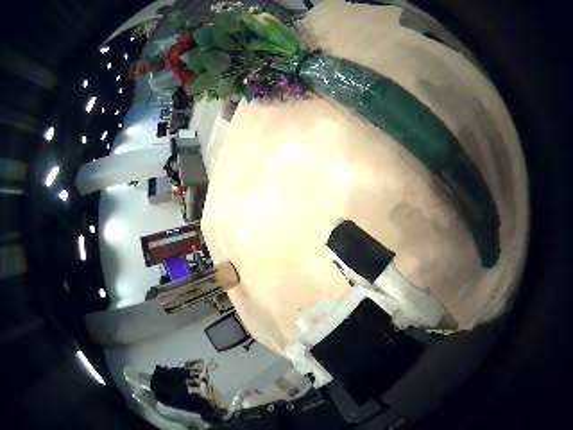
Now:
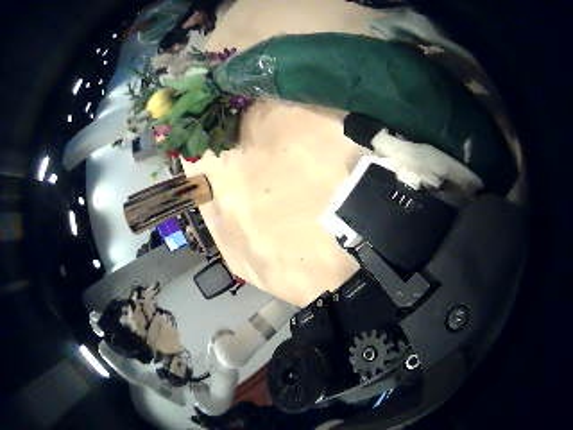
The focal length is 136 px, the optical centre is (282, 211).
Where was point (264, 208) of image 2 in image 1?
[295, 316]
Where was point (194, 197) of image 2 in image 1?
[222, 284]
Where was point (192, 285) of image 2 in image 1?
[203, 336]
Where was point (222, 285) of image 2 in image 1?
[235, 340]
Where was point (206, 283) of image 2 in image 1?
[218, 337]
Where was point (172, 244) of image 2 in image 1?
hidden
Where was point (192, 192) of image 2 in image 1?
[222, 282]
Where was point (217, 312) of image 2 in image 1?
[229, 364]
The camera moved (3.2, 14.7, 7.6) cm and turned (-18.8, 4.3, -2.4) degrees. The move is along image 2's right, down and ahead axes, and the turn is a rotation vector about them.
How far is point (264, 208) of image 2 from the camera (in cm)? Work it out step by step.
In image 1: (295, 316)
Lens distortion: too large to triangulate
Depth by eye: about 24.8 cm
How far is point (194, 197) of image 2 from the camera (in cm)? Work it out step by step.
In image 1: (222, 284)
Lens distortion: too large to triangulate
Depth by eye: about 37.4 cm
